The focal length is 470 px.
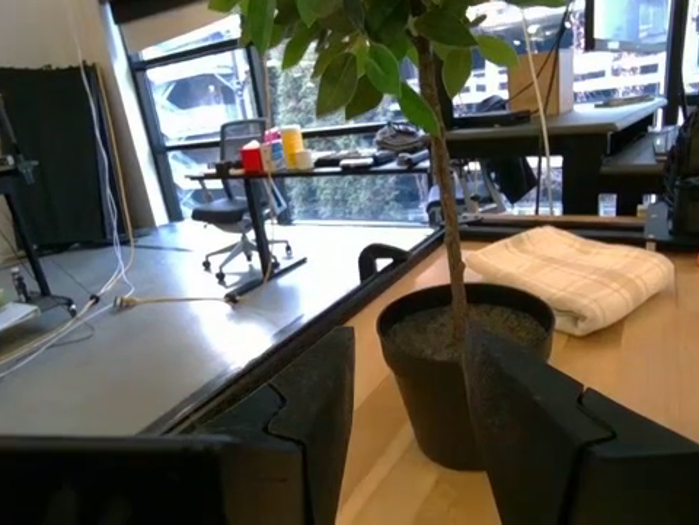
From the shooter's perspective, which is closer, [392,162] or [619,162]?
[619,162]

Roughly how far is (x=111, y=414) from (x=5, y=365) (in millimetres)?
994

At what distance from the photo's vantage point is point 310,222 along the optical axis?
4119 millimetres

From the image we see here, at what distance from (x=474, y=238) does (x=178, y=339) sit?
2.07m

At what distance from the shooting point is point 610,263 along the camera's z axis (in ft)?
1.69

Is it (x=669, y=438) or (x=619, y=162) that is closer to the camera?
(x=669, y=438)

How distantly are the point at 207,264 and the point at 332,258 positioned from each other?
2.965 feet

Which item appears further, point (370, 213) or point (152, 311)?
point (370, 213)

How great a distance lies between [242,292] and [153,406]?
111.0 cm

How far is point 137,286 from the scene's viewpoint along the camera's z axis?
11.030ft

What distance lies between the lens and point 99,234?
4305mm

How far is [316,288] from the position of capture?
9.482 ft

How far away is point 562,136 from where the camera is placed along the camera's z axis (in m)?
1.02

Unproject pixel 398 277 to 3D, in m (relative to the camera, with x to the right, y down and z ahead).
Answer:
(0.070, 0.022, 0.666)

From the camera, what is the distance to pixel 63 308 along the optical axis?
3117 mm

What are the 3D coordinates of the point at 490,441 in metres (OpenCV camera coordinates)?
(0.026, 0.034, 0.087)

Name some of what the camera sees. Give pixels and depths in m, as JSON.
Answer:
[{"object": "pot", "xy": [430, 391], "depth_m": 0.292}]

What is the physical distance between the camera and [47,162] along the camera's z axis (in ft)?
13.20
